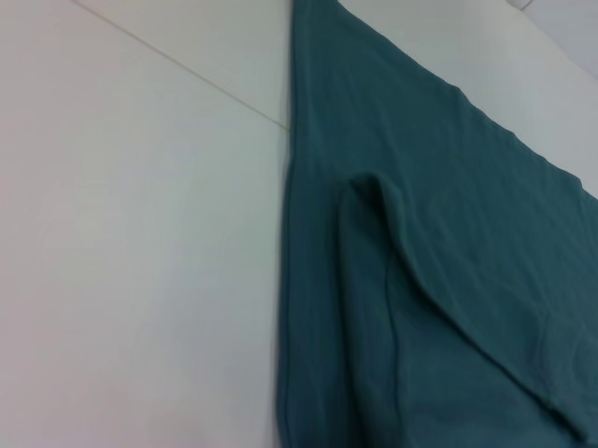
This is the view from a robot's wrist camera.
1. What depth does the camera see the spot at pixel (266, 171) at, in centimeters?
Around 30.4 centimeters.
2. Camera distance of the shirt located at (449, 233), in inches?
Close to 15.3 inches.
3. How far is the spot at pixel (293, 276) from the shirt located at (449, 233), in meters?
I get 0.161 meters.
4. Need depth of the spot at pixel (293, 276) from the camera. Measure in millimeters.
Maybe 270 millimeters.
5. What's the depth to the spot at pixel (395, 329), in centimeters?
The depth is 28.3 centimeters.
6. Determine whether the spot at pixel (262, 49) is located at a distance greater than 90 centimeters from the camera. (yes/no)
No.
